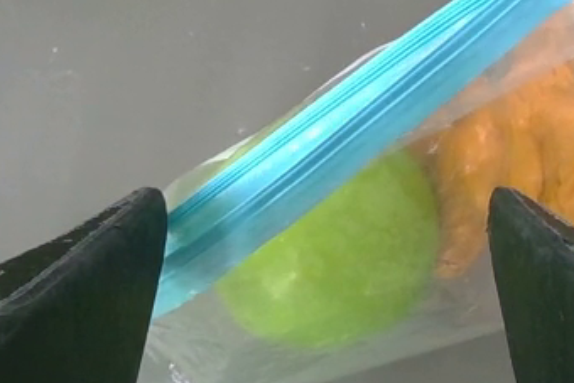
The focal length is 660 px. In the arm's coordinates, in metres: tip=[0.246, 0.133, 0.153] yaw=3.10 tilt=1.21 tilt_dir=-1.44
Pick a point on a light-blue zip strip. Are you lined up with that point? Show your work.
Light-blue zip strip: pixel (345, 130)
Spot straight below the gripper: (326, 199)
Error right in the picture ≈ 0.008 m
Error up in the picture ≈ 0.013 m
Picture right, in the arm's axes = (cos(yaw), sin(yaw)) = (cos(3.10), sin(3.10)) = (-0.999, 0.042)
Picture up, in the arm's axes = (-sin(yaw), cos(yaw)) = (-0.042, -0.999)
Move = error right × picture right + error up × picture up = 0.008 × (-0.999, 0.042) + 0.013 × (-0.042, -0.999) = (-0.009, -0.013) m
Target = tip + move = (0.246, 0.133) + (-0.009, -0.013) = (0.237, 0.120) m
Distance to move = √((-0.009)² + (-0.013)²) = 0.016 m
Lined up (within 0.02 m)? 0.016 < 0.02, so yes
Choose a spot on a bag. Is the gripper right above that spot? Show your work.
Bag: pixel (326, 247)
Spot straight below the gripper: (326, 199)
Error right in the picture ≈ -0.027 m
Error up in the picture ≈ -0.004 m
Picture right, in the arm's axes = (cos(yaw), sin(yaw)) = (cos(3.10), sin(3.10)) = (-0.999, 0.042)
Picture up, in the arm's axes = (-sin(yaw), cos(yaw)) = (-0.042, -0.999)
Move = error right × picture right + error up × picture up = -0.027 × (-0.999, 0.042) + (-0.004) × (-0.042, -0.999) = (0.027, 0.003) m
Target = tip + move = (0.246, 0.133) + (0.027, 0.003) = (0.273, 0.136) m
Distance to move = √(0.027² + 0.003²) = 0.027 m
Lined up (within 0.02 m)? 0.027 ≥ 0.02, so no
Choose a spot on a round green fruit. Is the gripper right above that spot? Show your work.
Round green fruit: pixel (348, 272)
Spot straight below the gripper: (326, 199)
Error right in the picture ≈ -0.022 m, after correcting for the viewing angle (in raw pixels, the point is right of the landing spot)
Error up in the picture ≈ -0.012 m
Picture right, in the arm's axes = (cos(yaw), sin(yaw)) = (cos(3.10), sin(3.10)) = (-0.999, 0.042)
Picture up, in the arm's axes = (-sin(yaw), cos(yaw)) = (-0.042, -0.999)
Move = error right × picture right + error up × picture up = -0.022 × (-0.999, 0.042) + (-0.012) × (-0.042, -0.999) = (0.022, 0.011) m
Target = tip + move = (0.246, 0.133) + (0.022, 0.011) = (0.268, 0.144) m
Distance to move = √(0.022² + 0.011²) = 0.025 m
Lined up (within 0.02 m)? 0.025 ≥ 0.02, so no
